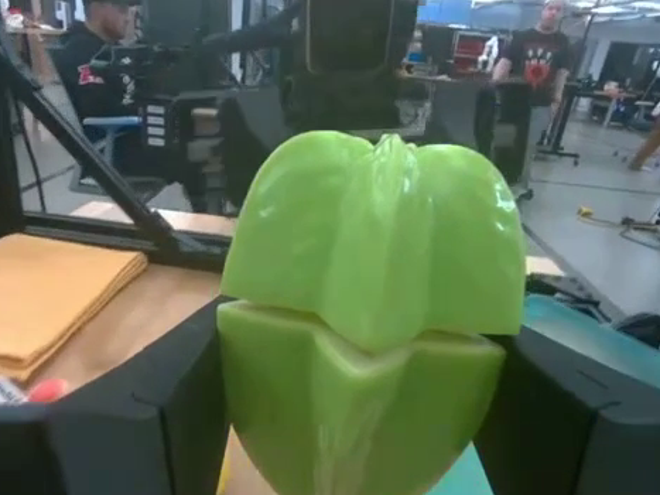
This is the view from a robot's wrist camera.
From the camera's point of view, is pixel x=578, y=249 more than 100 centimeters away?
yes

I want to know how far pixel x=389, y=416 is from the camera.
about 7.8 centimeters

Need depth of pixel x=563, y=229 from the camera.
about 340.4 centimeters

